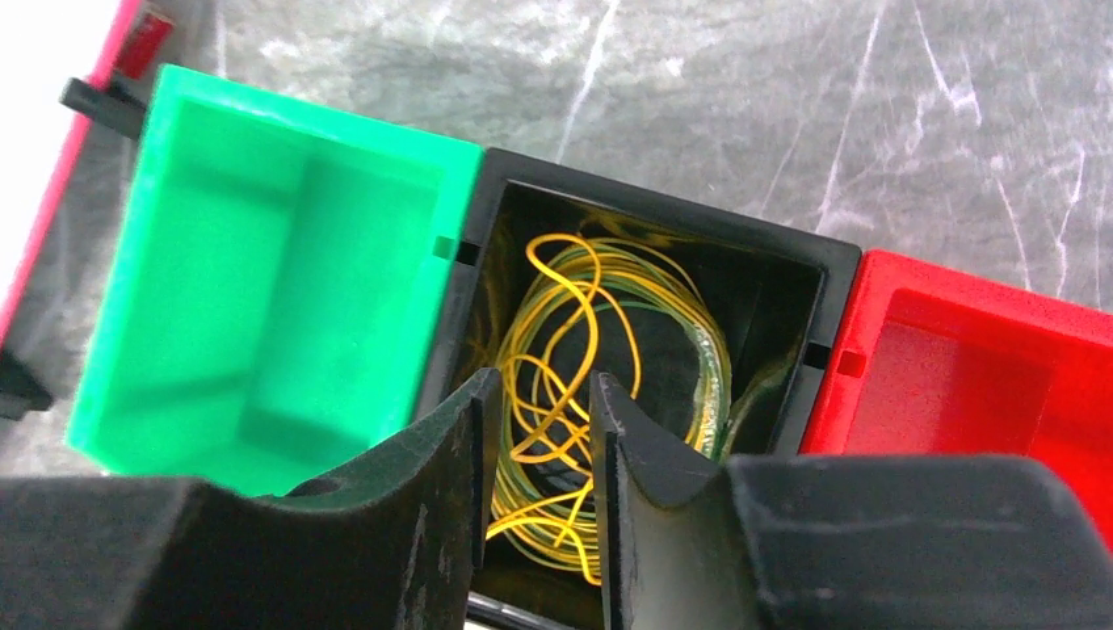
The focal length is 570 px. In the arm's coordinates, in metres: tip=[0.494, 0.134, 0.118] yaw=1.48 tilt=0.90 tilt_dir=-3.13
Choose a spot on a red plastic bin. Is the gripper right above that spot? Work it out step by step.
Red plastic bin: pixel (971, 361)
Where the gripper would land: (588, 360)
Gap right in the picture ≈ 0.160 m
Gap up in the picture ≈ 0.000 m
Picture right, in the arm's axes = (cos(yaw), sin(yaw)) = (cos(1.48), sin(1.48)) = (0.091, 0.996)
Picture up, in the arm's axes = (-sin(yaw), cos(yaw)) = (-0.996, 0.091)
Move = gap right × picture right + gap up × picture up = 0.160 × (0.091, 0.996) + 0.000 × (-0.996, 0.091) = (0.015, 0.159) m
New position = tip + move = (0.494, 0.134) + (0.015, 0.159) = (0.509, 0.293) m
Length of the move = √(0.015² + 0.159²) = 0.160 m
Lined up (within 0.02 m)? 0.160 ≥ 0.02, so no
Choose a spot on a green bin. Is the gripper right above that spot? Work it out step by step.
Green bin: pixel (299, 202)
Where the gripper would land: (588, 360)
Gap right in the picture ≈ -0.137 m
Gap up in the picture ≈ 0.075 m
Picture right, in the arm's axes = (cos(yaw), sin(yaw)) = (cos(1.48), sin(1.48)) = (0.091, 0.996)
Picture up, in the arm's axes = (-sin(yaw), cos(yaw)) = (-0.996, 0.091)
Move = gap right × picture right + gap up × picture up = -0.137 × (0.091, 0.996) + 0.075 × (-0.996, 0.091) = (-0.087, -0.130) m
New position = tip + move = (0.494, 0.134) + (-0.087, -0.130) = (0.407, 0.004) m
Length of the move = √((-0.087)² + (-0.130)²) = 0.156 m
Lined up (within 0.02 m)? 0.156 ≥ 0.02, so no
